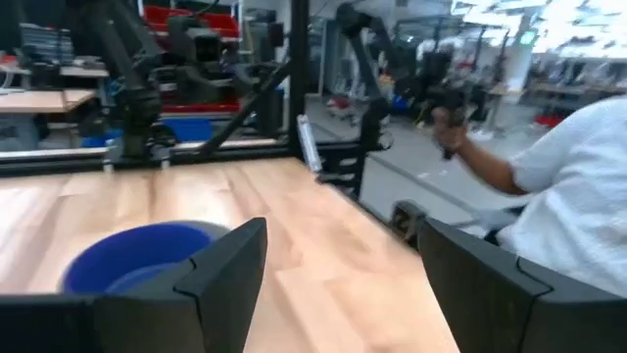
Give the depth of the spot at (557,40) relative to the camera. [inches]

157.1 in

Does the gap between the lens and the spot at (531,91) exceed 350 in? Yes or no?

No

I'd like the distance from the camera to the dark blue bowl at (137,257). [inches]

12.5 in

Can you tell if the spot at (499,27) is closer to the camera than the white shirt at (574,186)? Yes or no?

No

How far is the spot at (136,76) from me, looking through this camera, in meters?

0.613 m

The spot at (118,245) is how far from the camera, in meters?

0.305 m

